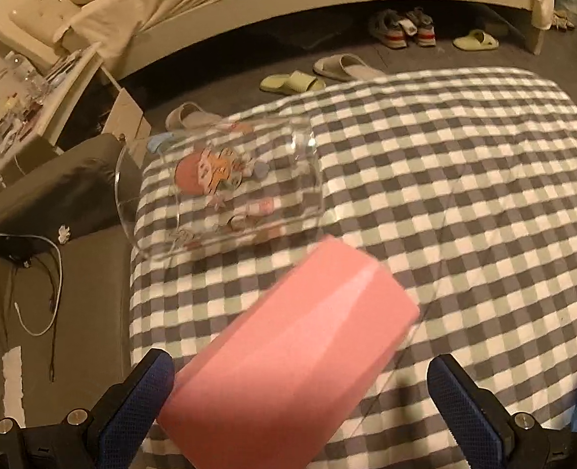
What is the depth value of the surface at x=179, y=115 (cm)? Leave out the unit. Answer: 101
So how far away from us is the surface at x=202, y=136 in this picture (cm)? Leave out the unit. Answer: 13
depth of the surface at x=422, y=111
Measure in cm. Leave out the unit. Answer: 19
Tell me how far into the scene the surface at x=452, y=388 sits, measured from the camera. Measure in cm. Leave out the unit. Answer: 8
How far are the surface at x=422, y=111 and the surface at x=202, y=136 from each other (cm)? Leave out the unit. Answer: 15
Need to know the nearer one: the surface at x=350, y=8 or the surface at x=182, y=439. Answer: surface at x=182, y=439
How far is the surface at x=378, y=349 from where the picture was taken (cm)? Leave out the unit. Answer: 10
